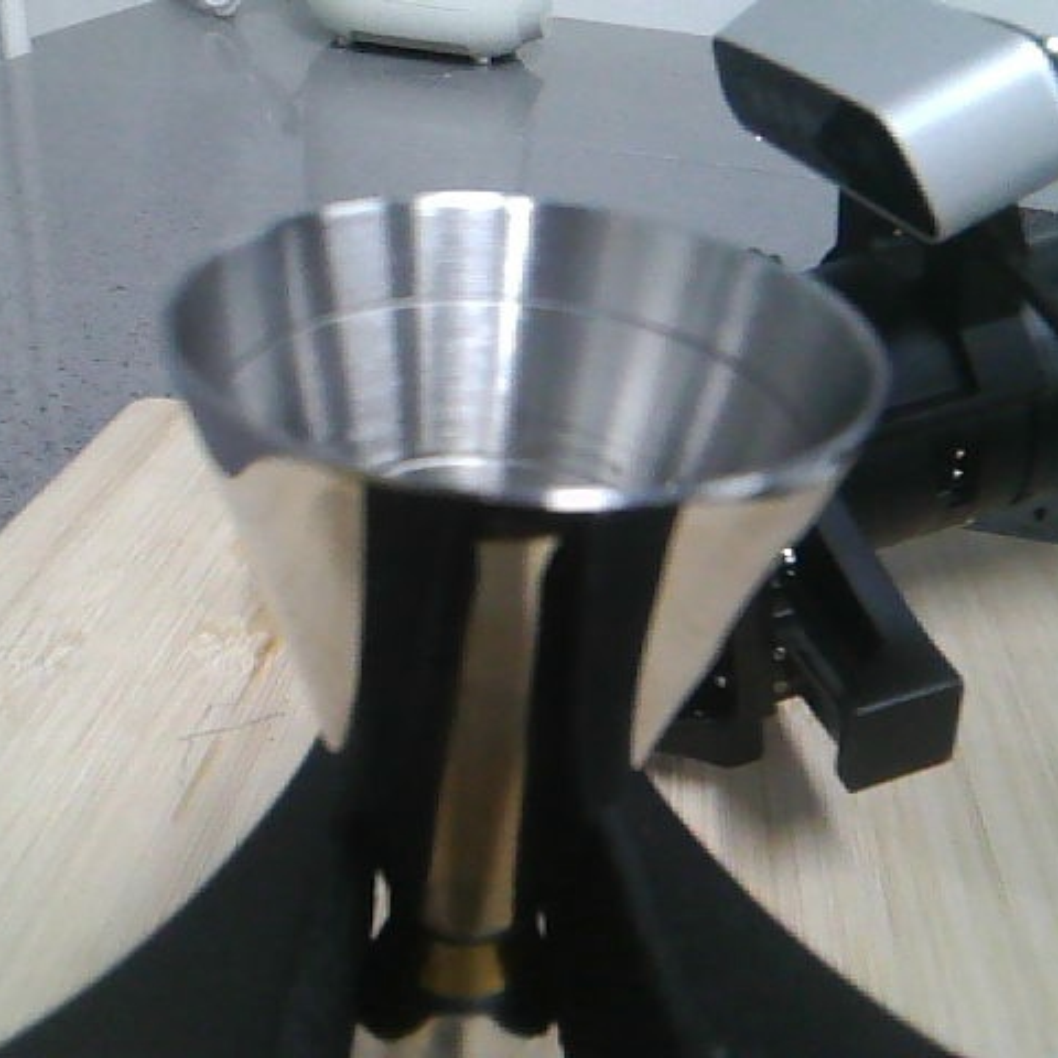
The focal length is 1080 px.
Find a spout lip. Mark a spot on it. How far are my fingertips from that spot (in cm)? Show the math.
Where the fingertips would meet: pixel (467, 793), depth: about 11.6 cm
Spout lip: pixel (810, 461), depth: about 6.5 cm
Ahead = object depth - fingertip depth = 6.5 - 11.6 = -5.1 cm
Right of the fingertips: about 2.1 cm
Down from the fingertips: about -3.4 cm
Total distance = sqrt(ahead^2 + right^2 + down^2) = sqrt((-5.1)^2 + 2.1^2 + (-3.4)^2) = 6.5 cm
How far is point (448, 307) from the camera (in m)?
0.094
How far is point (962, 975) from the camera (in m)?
0.181
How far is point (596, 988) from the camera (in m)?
0.089
